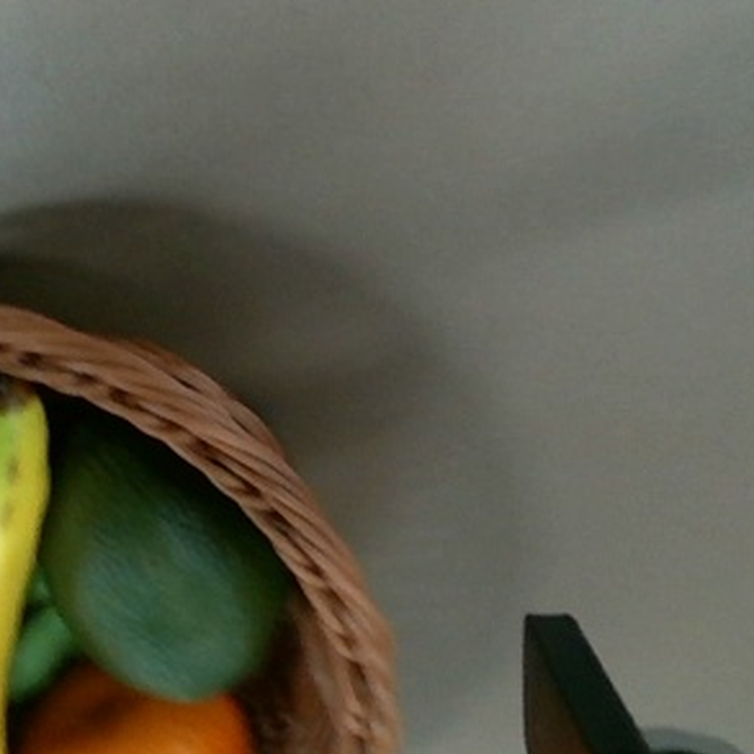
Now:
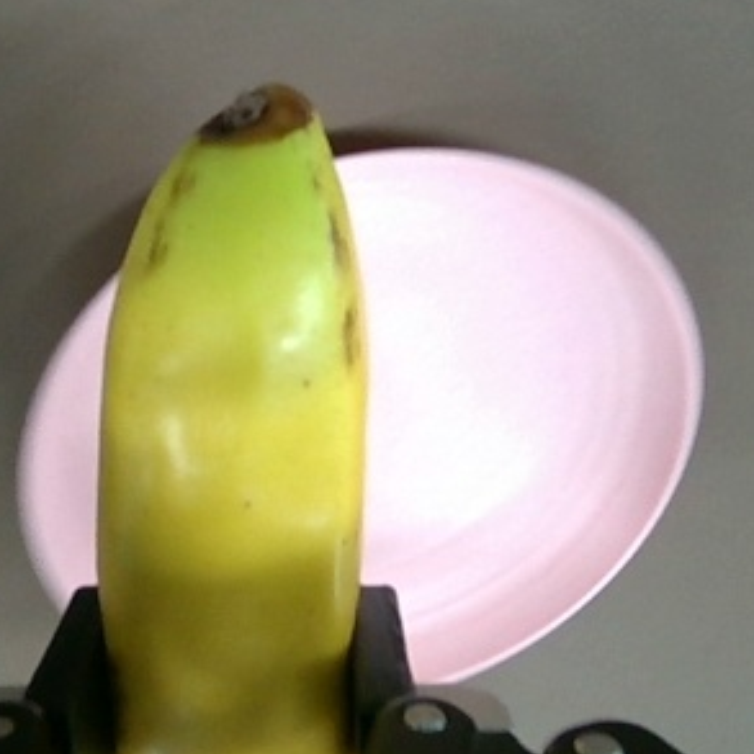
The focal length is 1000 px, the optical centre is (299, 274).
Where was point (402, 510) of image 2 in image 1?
out of view
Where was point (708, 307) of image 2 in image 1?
out of view
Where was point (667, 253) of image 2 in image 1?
out of view
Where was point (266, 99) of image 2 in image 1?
moved
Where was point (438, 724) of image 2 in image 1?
on the gripper
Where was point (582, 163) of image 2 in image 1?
out of view
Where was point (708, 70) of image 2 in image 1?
out of view
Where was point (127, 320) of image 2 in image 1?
moved
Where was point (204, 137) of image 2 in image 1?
moved
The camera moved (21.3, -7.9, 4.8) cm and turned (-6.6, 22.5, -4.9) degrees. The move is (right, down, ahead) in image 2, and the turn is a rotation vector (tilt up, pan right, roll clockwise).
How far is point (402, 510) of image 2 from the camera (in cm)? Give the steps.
Same point in image 1: out of view, so can't triangulate
Depth by eye ≈ 32.5 cm
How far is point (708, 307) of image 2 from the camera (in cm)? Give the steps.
Same point in image 1: out of view, so can't triangulate
Depth by eye ≈ 31.6 cm
